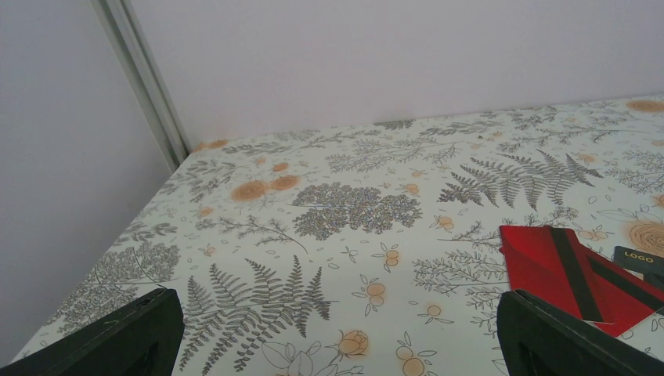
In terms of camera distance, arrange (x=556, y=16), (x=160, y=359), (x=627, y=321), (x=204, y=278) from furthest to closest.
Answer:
1. (x=556, y=16)
2. (x=204, y=278)
3. (x=627, y=321)
4. (x=160, y=359)

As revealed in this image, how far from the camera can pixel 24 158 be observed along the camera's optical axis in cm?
29.6

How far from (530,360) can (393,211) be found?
0.774 ft

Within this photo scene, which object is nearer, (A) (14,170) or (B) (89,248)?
(A) (14,170)

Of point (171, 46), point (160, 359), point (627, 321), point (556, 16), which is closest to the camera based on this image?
point (160, 359)

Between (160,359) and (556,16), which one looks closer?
(160,359)

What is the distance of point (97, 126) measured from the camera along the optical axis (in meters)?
0.377

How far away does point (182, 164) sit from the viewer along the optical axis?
0.514m

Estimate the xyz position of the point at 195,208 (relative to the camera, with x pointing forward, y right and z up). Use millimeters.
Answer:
(367, -150, -24)

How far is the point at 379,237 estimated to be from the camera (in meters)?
0.289

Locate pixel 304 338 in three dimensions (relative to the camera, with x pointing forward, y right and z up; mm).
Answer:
(221, -19, -99)

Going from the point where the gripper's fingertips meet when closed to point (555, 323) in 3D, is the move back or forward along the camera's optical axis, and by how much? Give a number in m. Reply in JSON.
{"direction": "back", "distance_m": 0.026}

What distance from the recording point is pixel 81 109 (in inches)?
14.06

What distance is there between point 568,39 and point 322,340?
0.450 m

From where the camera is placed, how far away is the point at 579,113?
0.424 metres

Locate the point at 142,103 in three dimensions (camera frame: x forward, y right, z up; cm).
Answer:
(45.4, -25.7, 11.2)

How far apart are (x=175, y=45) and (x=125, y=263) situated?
290 mm

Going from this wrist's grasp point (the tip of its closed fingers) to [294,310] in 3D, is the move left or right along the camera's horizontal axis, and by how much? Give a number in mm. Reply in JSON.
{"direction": "left", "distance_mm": 29}

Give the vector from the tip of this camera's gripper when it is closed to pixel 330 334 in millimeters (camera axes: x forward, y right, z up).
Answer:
(125, -4, -62)

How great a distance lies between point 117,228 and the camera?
1.278 ft

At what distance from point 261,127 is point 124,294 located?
296mm

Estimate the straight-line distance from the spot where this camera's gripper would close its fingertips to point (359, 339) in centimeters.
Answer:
13.6

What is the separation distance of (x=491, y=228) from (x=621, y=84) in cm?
33.5

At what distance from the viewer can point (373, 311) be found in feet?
0.756

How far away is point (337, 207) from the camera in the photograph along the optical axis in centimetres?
33.4

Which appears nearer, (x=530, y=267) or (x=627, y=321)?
(x=627, y=321)

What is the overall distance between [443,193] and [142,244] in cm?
29.8
